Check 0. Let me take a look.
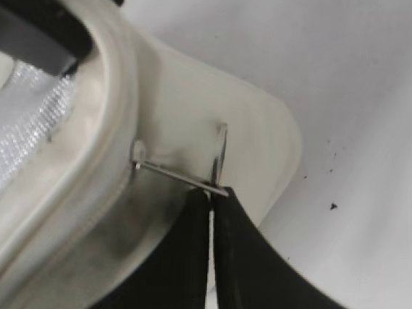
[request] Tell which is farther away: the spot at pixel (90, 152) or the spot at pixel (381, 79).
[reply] spot at pixel (381, 79)
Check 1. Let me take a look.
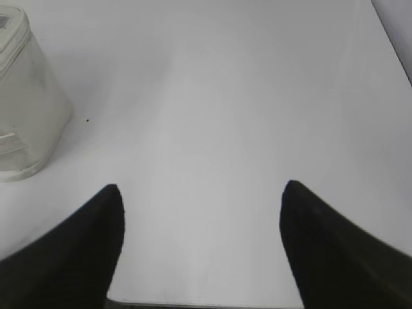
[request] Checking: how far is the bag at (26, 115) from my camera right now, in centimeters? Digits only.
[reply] 33.1
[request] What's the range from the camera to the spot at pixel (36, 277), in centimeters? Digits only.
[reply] 6.5
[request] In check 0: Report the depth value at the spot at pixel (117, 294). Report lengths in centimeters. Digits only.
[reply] 6.7
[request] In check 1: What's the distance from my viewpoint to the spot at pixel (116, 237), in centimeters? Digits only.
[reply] 11.1
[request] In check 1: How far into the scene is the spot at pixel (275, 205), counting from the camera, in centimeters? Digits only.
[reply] 34.1
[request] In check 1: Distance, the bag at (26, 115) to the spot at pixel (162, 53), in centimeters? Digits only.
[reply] 22.7
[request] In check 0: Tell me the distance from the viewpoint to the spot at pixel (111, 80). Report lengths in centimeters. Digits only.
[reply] 8.1
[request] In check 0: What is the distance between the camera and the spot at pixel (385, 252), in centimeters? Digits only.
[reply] 15.9
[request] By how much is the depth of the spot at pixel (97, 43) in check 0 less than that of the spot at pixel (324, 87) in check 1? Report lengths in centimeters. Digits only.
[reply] 35.9
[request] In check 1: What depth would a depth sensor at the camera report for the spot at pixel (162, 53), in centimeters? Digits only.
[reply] 49.0
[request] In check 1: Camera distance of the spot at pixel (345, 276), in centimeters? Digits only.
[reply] 7.3
